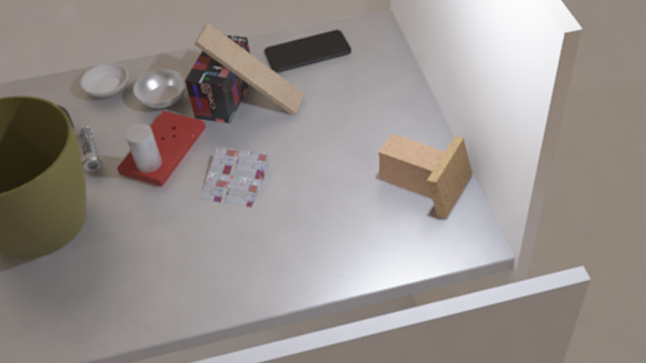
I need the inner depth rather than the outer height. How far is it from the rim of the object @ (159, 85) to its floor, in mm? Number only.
24
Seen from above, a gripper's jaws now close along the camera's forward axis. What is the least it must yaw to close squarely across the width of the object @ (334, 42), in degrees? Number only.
18
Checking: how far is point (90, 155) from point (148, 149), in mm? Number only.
111
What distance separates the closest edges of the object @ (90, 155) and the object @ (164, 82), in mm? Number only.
93
